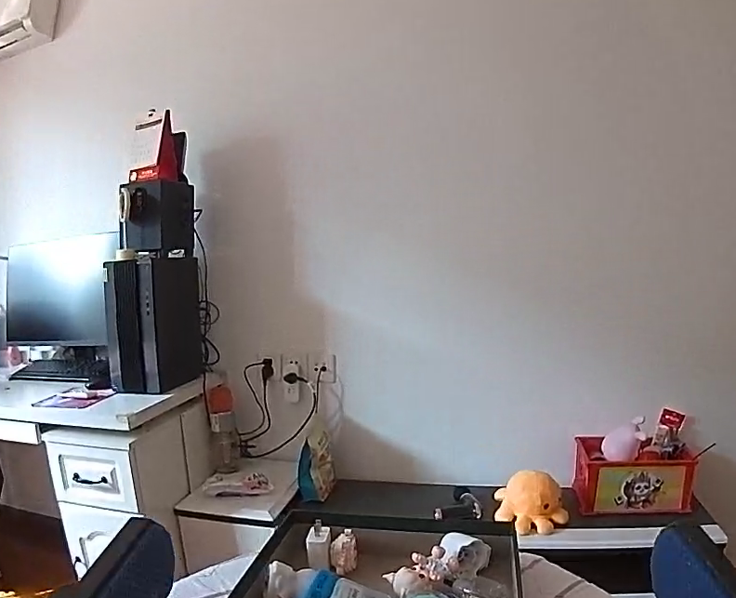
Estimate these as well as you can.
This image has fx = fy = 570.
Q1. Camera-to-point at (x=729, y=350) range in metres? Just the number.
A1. 1.51

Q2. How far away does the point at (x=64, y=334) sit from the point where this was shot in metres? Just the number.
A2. 1.74

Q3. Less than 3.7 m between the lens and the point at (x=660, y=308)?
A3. Yes

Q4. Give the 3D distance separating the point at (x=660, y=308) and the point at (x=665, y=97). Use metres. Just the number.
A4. 0.66

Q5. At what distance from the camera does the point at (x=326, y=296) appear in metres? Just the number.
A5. 1.74

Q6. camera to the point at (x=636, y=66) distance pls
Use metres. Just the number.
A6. 1.54

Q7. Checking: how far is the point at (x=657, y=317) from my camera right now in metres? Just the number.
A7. 1.56

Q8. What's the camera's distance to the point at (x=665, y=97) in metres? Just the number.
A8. 1.53

